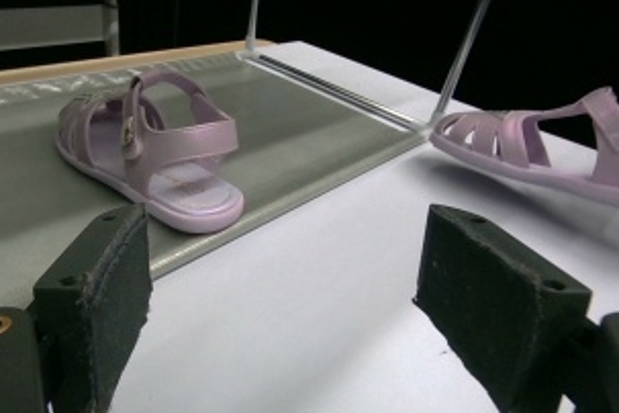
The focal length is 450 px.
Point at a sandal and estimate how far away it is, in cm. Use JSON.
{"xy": [156, 160], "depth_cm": 24.6}
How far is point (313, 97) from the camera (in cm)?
47.5
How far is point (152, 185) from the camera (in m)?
0.27
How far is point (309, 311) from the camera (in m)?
0.23
